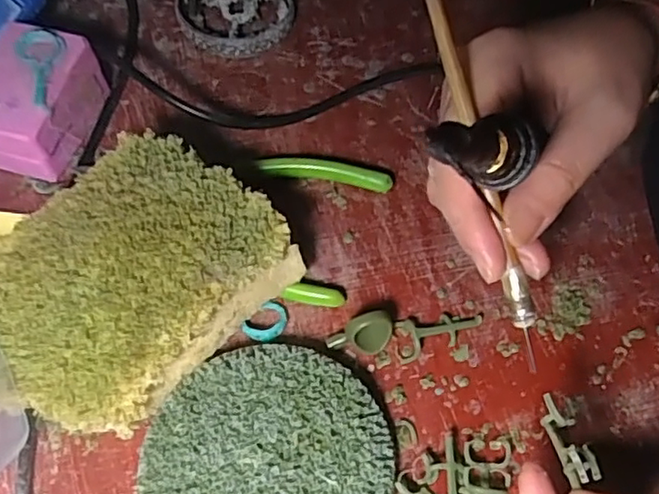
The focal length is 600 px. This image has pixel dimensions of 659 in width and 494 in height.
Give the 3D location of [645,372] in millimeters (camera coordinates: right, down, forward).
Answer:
(154, 61, 278)

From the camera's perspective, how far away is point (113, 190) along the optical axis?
0.899 feet

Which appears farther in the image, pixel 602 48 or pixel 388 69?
pixel 388 69

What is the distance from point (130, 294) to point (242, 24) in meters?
0.205

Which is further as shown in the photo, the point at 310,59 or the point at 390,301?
the point at 310,59

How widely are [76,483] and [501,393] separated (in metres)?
0.195

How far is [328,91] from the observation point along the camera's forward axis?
1.206 ft

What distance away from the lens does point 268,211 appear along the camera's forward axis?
0.273m

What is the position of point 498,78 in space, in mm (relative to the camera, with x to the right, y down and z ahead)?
(63, -62, 226)

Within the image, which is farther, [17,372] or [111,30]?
[111,30]

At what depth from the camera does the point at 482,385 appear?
0.277 m

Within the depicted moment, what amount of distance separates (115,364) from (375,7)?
0.277m

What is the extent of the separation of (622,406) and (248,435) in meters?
0.174

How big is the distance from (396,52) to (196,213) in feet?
0.596

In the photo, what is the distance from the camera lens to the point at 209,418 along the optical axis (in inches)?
9.89

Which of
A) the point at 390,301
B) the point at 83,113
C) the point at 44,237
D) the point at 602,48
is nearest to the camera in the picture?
the point at 602,48

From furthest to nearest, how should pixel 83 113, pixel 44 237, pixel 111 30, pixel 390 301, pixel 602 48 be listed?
pixel 111 30
pixel 83 113
pixel 390 301
pixel 44 237
pixel 602 48

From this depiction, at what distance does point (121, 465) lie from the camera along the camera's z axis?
0.866 ft

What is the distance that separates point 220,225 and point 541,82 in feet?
0.468

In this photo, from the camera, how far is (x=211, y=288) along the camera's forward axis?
25.2cm

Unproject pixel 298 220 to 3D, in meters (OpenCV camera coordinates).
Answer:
(-0.016, -0.013, 0.324)

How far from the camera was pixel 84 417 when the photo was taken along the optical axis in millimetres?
242

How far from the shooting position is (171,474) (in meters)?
0.241
